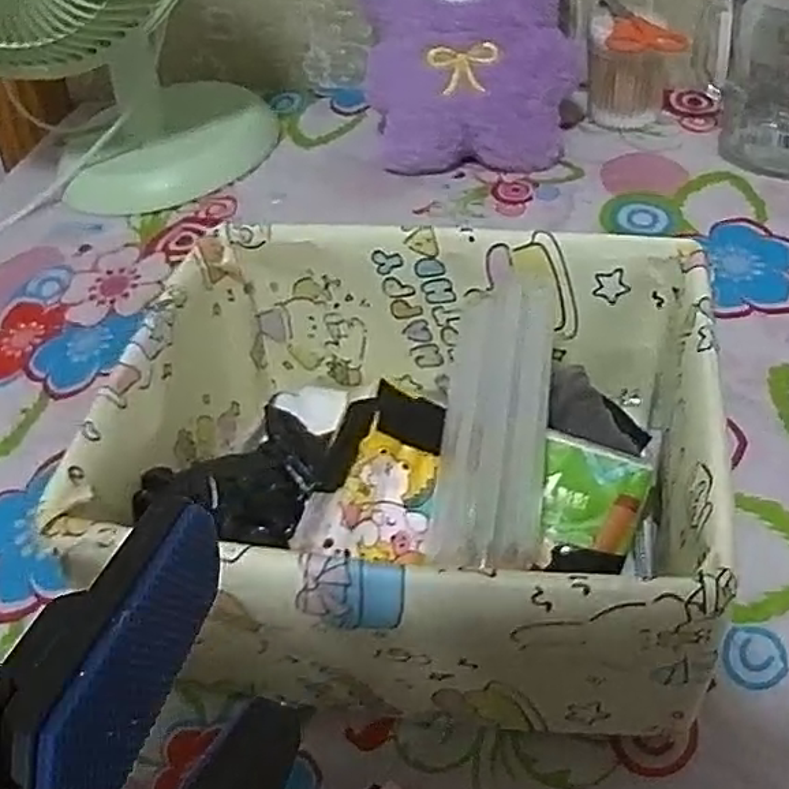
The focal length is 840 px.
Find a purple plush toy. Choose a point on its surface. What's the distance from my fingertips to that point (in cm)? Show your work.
Where the fingertips would meet: pixel (522, 512), depth ≈ 12.9 cm
Purple plush toy: pixel (471, 63), depth ≈ 50.2 cm
Ahead = object depth - fingertip depth = 50.2 - 12.9 = 37.3 cm
Right of the fingertips ≈ -2.8 cm
Down from the fingertips ≈ -16.9 cm
Total distance = sqrt(ahead^2 + right^2 + down^2) = sqrt(37.3^2 + (-2.8)^2 + (-16.9)^2) = 41.0 cm
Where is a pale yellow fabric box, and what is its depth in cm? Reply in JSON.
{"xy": [266, 310], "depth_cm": 33.8}
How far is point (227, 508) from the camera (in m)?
0.248
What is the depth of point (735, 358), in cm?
39.3
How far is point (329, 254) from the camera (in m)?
0.318
